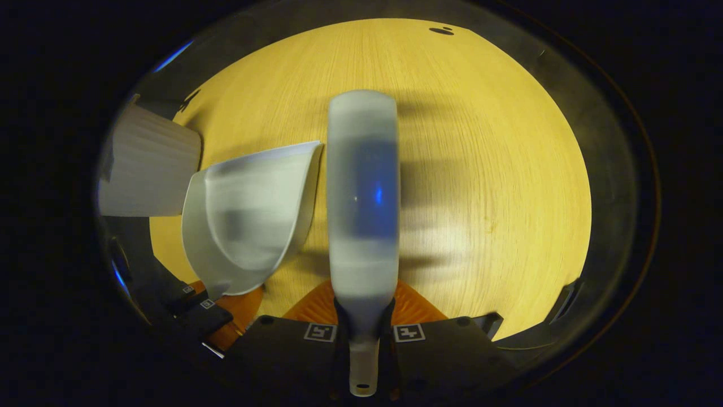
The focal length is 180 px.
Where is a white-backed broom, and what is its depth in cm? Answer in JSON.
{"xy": [362, 198], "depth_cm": 8.2}
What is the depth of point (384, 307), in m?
0.091
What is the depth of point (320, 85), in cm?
21.1
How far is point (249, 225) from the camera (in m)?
0.211
